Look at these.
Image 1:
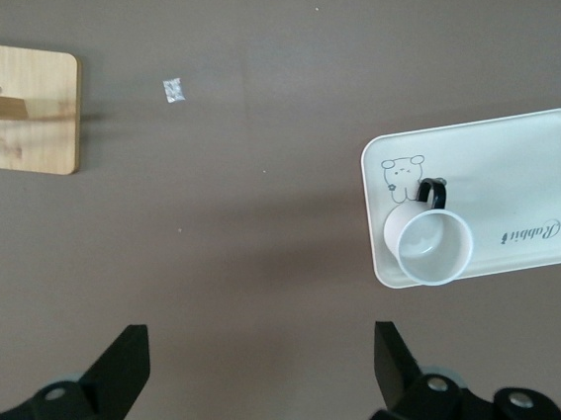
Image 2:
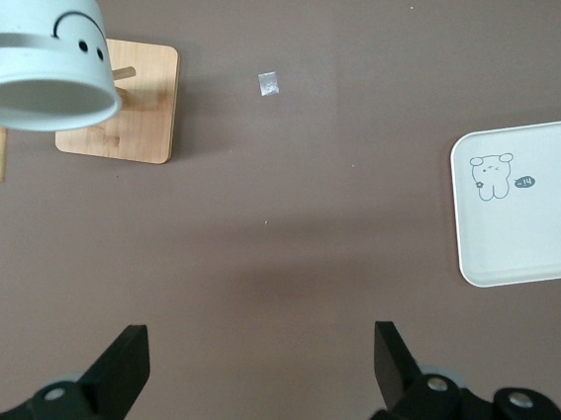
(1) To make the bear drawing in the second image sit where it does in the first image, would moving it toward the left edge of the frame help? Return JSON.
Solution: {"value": "yes"}
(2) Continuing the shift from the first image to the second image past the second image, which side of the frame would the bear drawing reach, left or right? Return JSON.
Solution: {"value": "right"}
